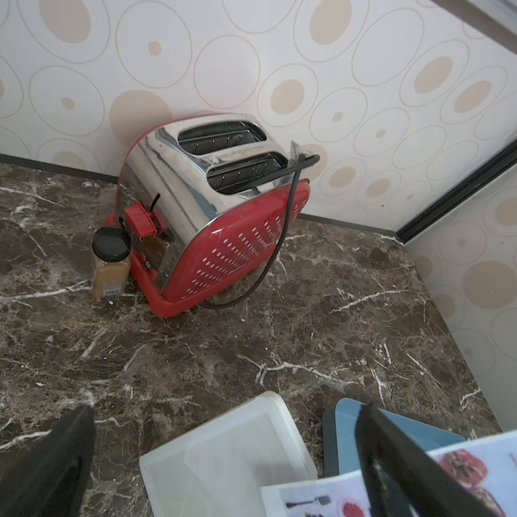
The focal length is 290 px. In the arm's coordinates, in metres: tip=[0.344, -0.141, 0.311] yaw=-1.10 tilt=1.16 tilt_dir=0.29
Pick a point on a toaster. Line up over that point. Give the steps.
Toaster: at (206, 176)
Where the gripper would land: (118, 471)
Gap right in the picture ≈ 0.021 m
Gap up in the picture ≈ 0.251 m
Picture right, in the arm's axes = (cos(yaw), sin(yaw)) = (cos(-1.10), sin(-1.10)) = (0.454, -0.891)
Picture up, in the arm's axes = (-sin(yaw), cos(yaw)) = (0.891, 0.454)
Move = gap right × picture right + gap up × picture up = 0.021 × (0.454, -0.891) + 0.251 × (0.891, 0.454) = (0.233, 0.095) m
Target = tip + move = (0.344, -0.141) + (0.233, 0.095) = (0.577, -0.046) m
Distance to move = √(0.233² + 0.095²) = 0.252 m
Lined up to begin with (within 0.02 m)? 0.252 ≥ 0.02, so no
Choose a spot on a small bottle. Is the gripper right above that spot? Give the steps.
Small bottle: at (111, 239)
Where the gripper would land: (118, 471)
Gap right in the picture ≈ -0.064 m
Gap up in the picture ≈ 0.205 m
Picture right, in the arm's axes = (cos(yaw), sin(yaw)) = (cos(-1.10), sin(-1.10)) = (0.454, -0.891)
Picture up, in the arm's axes = (-sin(yaw), cos(yaw)) = (0.891, 0.454)
Move = gap right × picture right + gap up × picture up = -0.064 × (0.454, -0.891) + 0.205 × (0.891, 0.454) = (0.154, 0.150) m
Target = tip + move = (0.344, -0.141) + (0.154, 0.150) = (0.498, 0.009) m
Distance to move = √(0.154² + 0.150²) = 0.215 m
Lined up (within 0.02 m)? 0.215 ≥ 0.02, so no
